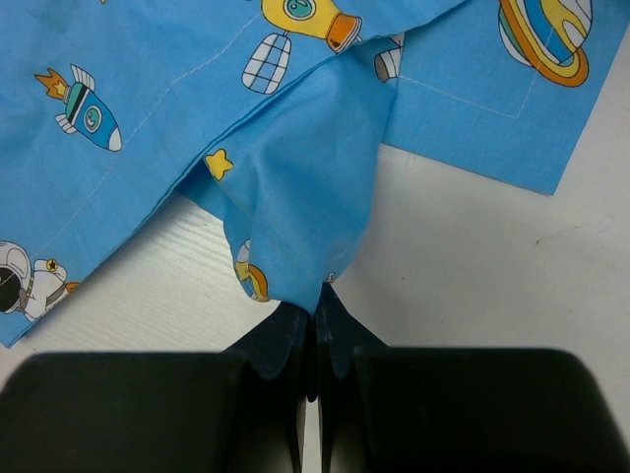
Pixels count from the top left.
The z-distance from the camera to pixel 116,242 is 18.4 centimeters.
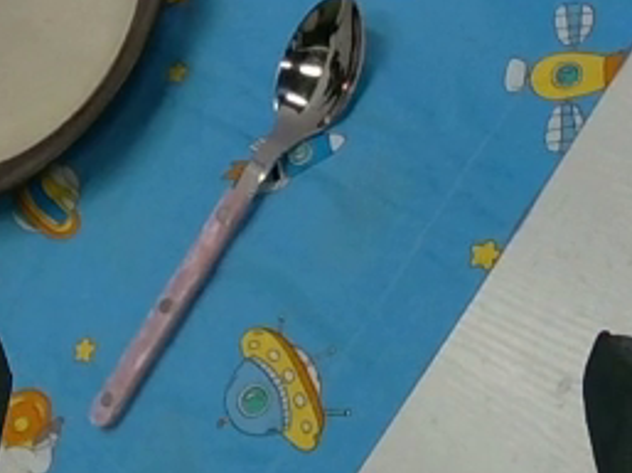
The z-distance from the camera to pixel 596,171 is 36.4 centimeters.
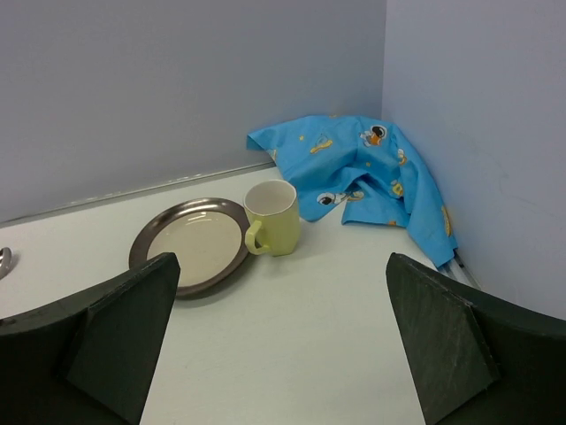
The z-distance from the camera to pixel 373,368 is 43.5 centimeters.
